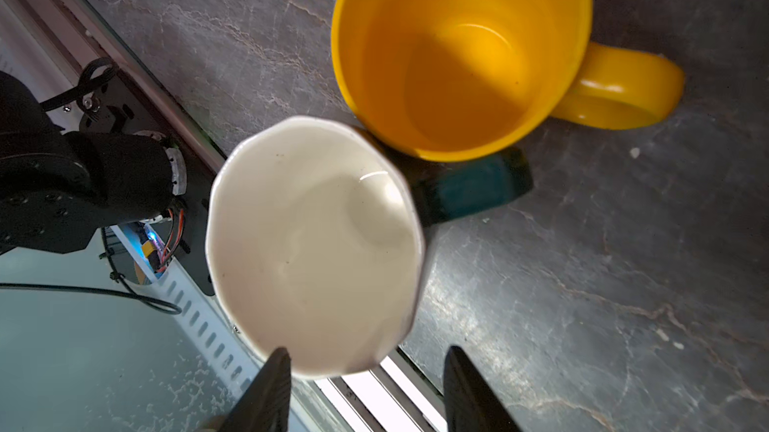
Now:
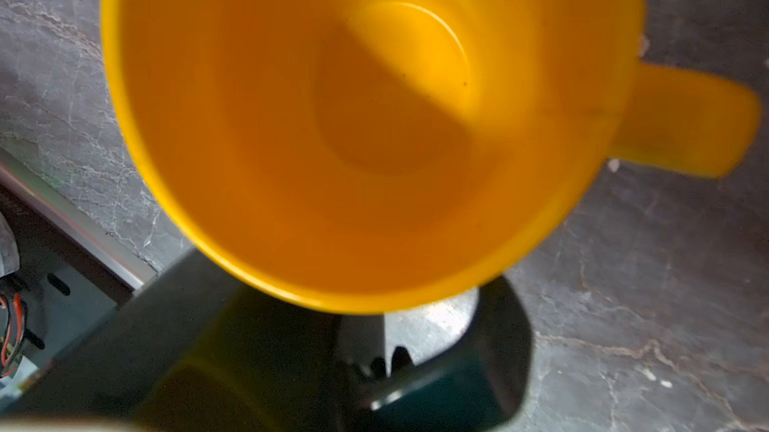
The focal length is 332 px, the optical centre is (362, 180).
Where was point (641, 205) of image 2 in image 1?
[658, 186]
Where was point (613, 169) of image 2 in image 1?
[634, 156]
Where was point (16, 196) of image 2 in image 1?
[189, 145]
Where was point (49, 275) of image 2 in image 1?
[201, 200]
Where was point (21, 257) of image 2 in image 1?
[188, 185]
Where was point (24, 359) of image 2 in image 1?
[174, 261]
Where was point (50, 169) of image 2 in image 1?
[214, 128]
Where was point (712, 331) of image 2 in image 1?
[721, 302]
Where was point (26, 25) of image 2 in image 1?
[217, 32]
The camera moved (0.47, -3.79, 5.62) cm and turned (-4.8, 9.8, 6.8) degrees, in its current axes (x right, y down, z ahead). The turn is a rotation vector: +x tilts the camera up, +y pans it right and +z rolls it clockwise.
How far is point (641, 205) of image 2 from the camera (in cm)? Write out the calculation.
Match in image 1: (658, 186)
Lens distortion: small
Without the rotation = (658, 186) rotated by (4.8, -9.8, -6.8) degrees = (568, 131)
Disparity in y = 131 - 205 = -74 px
Pixels from centre = 131 - 180 = -49 px
Depth = (focal length * move down - pixels from centre * move ahead) / disparity = (332 * (-3.79) - (-49) * 5.62) / (-74) = (-1258.28 - (-275.38)) / (-74) = -982.9 / (-74) = 13.3 cm
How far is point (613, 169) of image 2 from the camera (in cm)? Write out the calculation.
Match in image 1: (634, 156)
Lens distortion: small
Without the rotation = (634, 156) rotated by (4.8, -9.8, -6.8) degrees = (547, 106)
Disparity in x = 547 - 613 = -66 px
Pixels from centre = 547 - 362 = 185 px
Depth = (focal length * move right - pixels from centre * move ahead) / disparity = (332 * 0.47 - 185 * 5.62) / (-66) = (156.04 - 1039.7) / (-66) = -883.66 / (-66) = 13.4 cm
